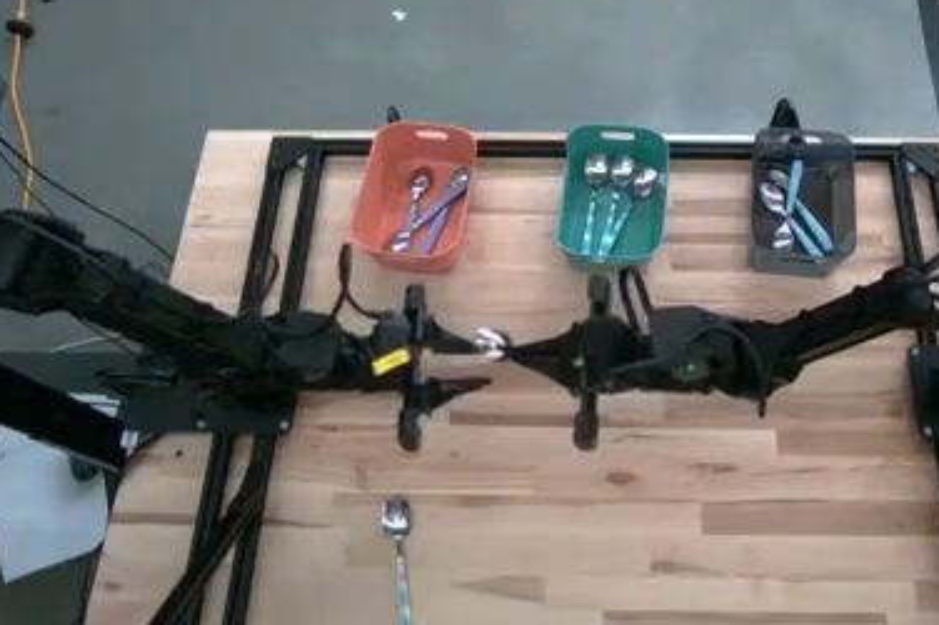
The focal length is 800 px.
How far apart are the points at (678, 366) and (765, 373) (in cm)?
9.8
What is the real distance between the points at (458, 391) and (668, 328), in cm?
27.0
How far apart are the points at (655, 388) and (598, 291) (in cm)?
11.8
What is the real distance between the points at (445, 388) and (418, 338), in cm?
7.2
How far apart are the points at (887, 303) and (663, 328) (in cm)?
20.1
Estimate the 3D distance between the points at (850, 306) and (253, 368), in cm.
61.1
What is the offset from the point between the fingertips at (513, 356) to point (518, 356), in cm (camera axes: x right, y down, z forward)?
0.6, -0.1, -0.7
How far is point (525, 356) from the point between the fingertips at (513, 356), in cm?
1.7
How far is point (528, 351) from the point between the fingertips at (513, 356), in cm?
2.0
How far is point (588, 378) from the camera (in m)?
0.824
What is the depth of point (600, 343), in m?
0.770
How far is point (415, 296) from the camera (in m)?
0.897
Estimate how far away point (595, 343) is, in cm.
77.2
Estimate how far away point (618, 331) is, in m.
0.786
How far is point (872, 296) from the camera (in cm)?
71.6
